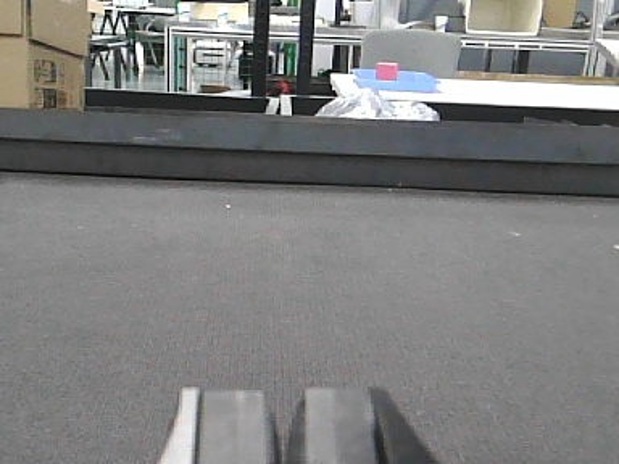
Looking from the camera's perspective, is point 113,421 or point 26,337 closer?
point 113,421

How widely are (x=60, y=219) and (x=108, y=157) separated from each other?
19.9 cm

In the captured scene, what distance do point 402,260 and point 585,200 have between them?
36.4 centimetres

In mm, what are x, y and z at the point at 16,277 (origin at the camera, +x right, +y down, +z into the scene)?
(-234, 37, 633)

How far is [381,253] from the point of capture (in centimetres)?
74.4

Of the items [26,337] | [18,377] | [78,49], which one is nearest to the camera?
[18,377]

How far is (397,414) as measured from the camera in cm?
10.4

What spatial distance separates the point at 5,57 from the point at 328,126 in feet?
1.317

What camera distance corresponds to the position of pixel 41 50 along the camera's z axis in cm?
100.9

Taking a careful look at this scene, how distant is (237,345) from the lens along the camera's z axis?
0.534m

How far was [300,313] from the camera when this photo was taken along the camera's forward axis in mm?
595

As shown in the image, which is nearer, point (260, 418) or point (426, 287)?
point (260, 418)

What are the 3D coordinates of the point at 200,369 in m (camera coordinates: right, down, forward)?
(-0.068, 0.086, 0.497)

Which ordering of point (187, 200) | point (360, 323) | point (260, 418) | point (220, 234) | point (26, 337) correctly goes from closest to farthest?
point (260, 418), point (26, 337), point (360, 323), point (220, 234), point (187, 200)

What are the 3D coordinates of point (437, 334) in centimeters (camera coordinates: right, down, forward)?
(9.1, 7.3, 57.3)

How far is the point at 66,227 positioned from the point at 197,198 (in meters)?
0.174

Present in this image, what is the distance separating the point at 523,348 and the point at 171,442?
1.619 ft

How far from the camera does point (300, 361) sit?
0.516 meters

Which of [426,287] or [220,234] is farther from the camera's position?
[220,234]

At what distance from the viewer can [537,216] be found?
0.897 meters

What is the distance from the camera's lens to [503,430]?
1.482 ft

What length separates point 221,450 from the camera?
0.096 meters

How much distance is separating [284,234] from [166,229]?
0.116 meters
